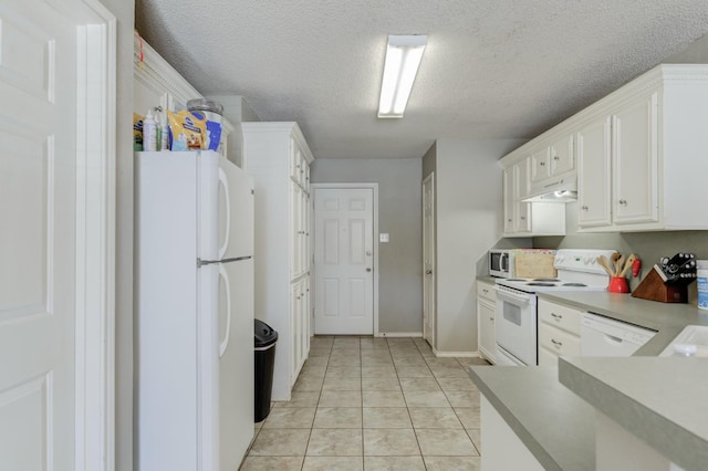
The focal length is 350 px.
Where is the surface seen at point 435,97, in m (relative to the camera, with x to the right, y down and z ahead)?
(0.64, -1.08, 2.75)

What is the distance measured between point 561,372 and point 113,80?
5.27ft

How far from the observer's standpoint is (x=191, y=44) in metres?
2.00

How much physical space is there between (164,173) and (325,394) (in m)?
2.21

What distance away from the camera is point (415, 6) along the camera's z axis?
168 cm

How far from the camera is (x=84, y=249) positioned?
3.98 ft

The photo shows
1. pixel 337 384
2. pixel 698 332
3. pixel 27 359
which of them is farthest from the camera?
pixel 337 384

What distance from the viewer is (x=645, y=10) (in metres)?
1.72

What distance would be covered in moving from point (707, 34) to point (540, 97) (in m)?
0.96

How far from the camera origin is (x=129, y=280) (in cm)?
140

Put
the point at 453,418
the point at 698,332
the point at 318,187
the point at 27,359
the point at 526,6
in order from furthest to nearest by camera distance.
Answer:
1. the point at 318,187
2. the point at 453,418
3. the point at 526,6
4. the point at 698,332
5. the point at 27,359

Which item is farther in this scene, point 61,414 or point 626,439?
point 61,414

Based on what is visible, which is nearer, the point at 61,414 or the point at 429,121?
the point at 61,414

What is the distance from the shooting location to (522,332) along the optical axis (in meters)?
2.73

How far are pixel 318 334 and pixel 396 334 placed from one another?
3.50ft

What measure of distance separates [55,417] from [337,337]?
3723 millimetres

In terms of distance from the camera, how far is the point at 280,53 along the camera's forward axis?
210cm

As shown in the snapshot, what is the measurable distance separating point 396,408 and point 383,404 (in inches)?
4.7

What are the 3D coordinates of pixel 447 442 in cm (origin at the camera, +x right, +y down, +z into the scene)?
(59, 131, 221)

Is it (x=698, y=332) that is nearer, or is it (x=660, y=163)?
(x=698, y=332)

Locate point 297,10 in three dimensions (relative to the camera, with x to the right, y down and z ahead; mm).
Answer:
(-277, -1095, 1702)

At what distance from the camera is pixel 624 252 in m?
2.62

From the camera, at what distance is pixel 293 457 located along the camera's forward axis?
6.79 feet
